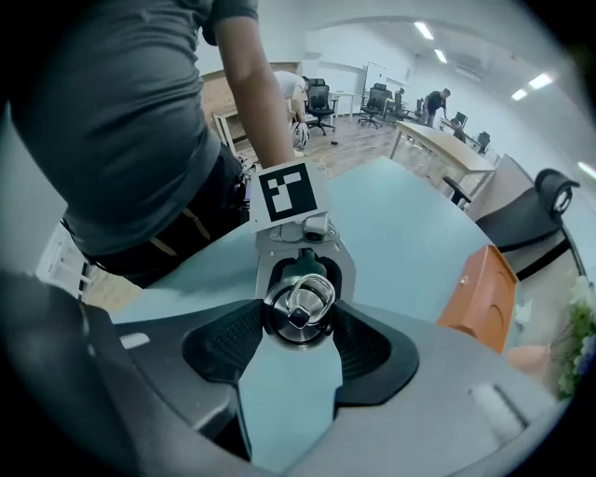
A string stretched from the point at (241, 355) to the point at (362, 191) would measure 41.9 cm.
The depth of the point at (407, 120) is 281.1 cm.
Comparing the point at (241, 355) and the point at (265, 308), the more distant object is the point at (265, 308).
